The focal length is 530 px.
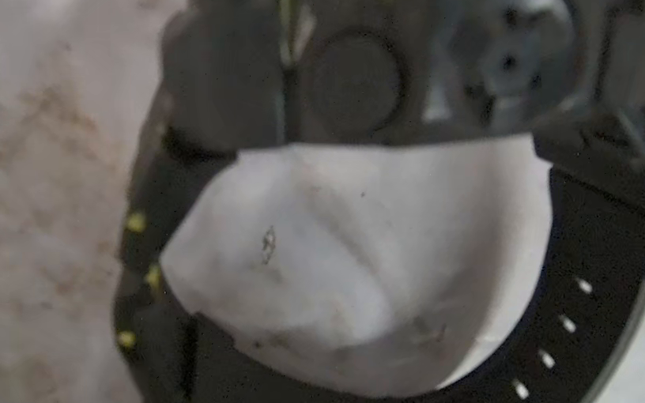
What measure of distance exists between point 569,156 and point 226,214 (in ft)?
0.17

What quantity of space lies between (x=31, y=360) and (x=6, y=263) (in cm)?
1.6

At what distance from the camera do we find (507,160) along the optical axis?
103 mm

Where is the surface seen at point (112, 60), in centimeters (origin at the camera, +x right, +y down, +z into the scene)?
(-3.4, -2.1, 8.5)

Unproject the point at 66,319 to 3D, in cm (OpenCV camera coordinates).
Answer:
(-4.4, 1.9, 8.6)

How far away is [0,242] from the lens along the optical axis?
0.08m

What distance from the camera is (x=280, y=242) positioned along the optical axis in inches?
3.69

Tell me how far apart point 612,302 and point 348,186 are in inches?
1.71

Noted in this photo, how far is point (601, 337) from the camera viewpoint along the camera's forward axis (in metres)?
0.08

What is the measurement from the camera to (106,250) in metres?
0.09

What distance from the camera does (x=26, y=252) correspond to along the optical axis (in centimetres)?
8.4

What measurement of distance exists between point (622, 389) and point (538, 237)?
3.7 centimetres

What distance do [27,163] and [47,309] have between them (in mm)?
23

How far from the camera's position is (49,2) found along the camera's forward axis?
82 mm

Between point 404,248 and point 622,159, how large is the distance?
0.129 feet

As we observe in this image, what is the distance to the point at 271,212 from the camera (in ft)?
0.30

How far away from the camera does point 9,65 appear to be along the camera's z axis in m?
0.08

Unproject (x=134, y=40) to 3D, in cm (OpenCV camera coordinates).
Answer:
(-3.1, -2.4, 8.5)
